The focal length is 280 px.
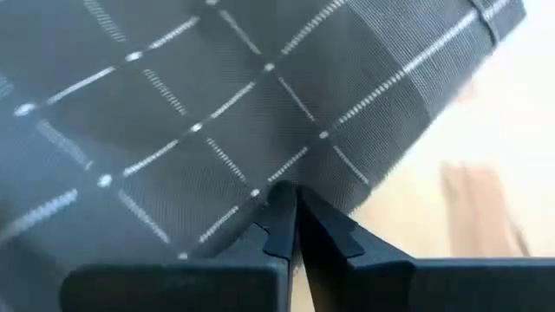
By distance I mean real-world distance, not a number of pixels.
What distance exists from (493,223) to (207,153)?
0.130m

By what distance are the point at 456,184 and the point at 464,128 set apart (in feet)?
0.083

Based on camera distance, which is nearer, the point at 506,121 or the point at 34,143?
the point at 34,143

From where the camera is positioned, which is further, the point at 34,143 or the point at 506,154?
the point at 506,154

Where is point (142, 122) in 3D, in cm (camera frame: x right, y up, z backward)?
(-4.9, 1.3, -10.2)

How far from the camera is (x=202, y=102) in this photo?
0.105 m

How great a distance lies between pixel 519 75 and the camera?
0.135m

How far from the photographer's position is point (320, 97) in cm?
10.7

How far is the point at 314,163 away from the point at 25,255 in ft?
0.337

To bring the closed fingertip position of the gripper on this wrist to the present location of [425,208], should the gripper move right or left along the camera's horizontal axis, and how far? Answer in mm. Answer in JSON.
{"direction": "right", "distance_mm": 52}

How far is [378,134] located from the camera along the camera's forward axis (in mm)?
110

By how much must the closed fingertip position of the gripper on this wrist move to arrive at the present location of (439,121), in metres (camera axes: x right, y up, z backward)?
(0.060, 0.034, -0.013)

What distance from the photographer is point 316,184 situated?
11.0cm

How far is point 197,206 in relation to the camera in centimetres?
10.3

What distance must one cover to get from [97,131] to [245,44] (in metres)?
0.062

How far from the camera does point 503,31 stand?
0.115m

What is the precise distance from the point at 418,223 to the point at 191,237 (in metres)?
0.091

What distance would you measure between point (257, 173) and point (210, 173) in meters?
0.018

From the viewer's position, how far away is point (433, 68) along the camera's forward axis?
0.353 ft

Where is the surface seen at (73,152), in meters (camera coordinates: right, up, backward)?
(-0.071, 0.001, -0.097)

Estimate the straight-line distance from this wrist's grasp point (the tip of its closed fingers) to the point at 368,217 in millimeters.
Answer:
27

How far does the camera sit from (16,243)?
0.298ft

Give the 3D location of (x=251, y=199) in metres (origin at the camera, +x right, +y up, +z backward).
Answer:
(-0.010, -0.016, -0.106)

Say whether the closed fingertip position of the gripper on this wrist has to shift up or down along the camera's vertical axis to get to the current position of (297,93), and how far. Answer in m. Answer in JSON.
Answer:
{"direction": "up", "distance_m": 0.043}
